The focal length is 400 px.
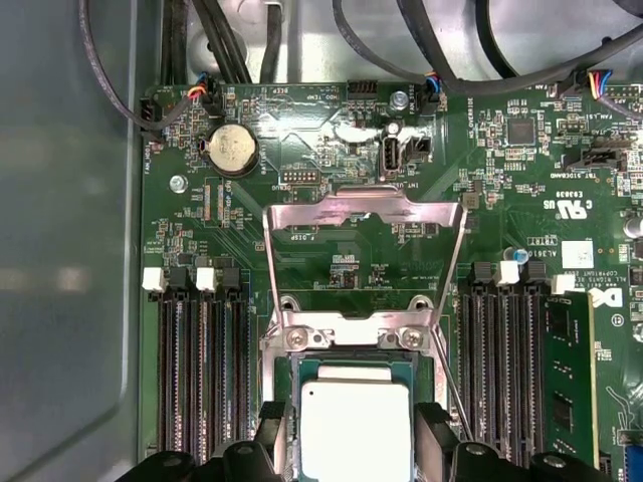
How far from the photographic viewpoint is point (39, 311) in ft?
0.371

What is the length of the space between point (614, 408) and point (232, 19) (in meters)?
0.242

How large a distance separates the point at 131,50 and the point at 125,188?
0.058 metres

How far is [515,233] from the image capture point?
0.167 metres

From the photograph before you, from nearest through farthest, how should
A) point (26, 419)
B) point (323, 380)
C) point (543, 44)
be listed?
point (26, 419) < point (323, 380) < point (543, 44)

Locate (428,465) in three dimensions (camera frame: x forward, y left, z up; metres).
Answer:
(0.118, -0.032, -0.065)

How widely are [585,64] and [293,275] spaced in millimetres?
146

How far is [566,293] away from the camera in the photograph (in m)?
0.145

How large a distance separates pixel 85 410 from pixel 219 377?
48mm

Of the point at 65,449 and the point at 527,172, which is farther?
the point at 527,172

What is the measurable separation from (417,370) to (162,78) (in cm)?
17.4

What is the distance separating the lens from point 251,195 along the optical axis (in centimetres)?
16.9

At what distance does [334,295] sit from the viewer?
0.167 m

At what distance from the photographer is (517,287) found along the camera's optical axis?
158 mm

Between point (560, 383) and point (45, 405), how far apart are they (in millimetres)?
173

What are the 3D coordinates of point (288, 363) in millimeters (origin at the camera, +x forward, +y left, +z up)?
(163, 13, -48)

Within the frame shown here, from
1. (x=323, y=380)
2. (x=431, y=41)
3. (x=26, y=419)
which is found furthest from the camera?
(x=323, y=380)

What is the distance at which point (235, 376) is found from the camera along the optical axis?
0.537ft

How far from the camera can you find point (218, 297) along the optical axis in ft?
0.534

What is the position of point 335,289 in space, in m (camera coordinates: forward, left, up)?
(0.167, -0.006, -0.018)

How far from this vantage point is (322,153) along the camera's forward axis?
0.170 meters

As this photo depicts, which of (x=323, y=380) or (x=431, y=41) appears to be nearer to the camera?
(x=431, y=41)

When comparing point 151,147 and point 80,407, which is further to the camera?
point 151,147
